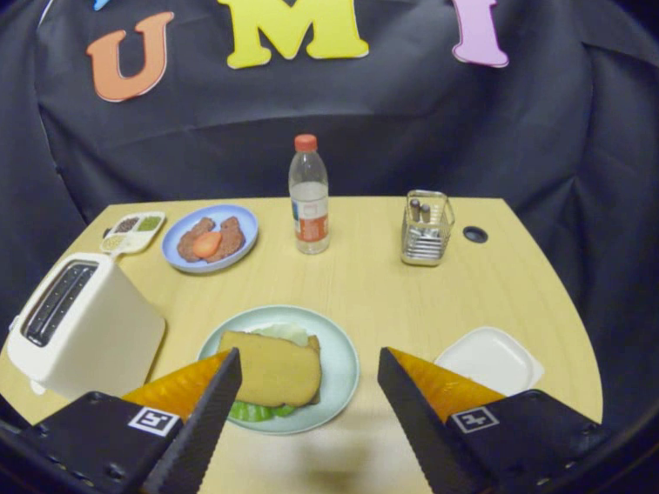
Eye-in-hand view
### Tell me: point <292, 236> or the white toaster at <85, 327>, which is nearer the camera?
The white toaster at <85, 327> sits closer.

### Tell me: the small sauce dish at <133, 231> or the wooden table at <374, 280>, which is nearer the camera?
The wooden table sits closer.

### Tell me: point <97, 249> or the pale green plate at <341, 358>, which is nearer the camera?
The pale green plate at <341, 358> sits closer.

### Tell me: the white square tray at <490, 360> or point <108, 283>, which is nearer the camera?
Point <108, 283> sits closer.

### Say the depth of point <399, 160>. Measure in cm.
About 72.2 cm from the camera.

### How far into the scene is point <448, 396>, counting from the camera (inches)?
3.5 in or so.

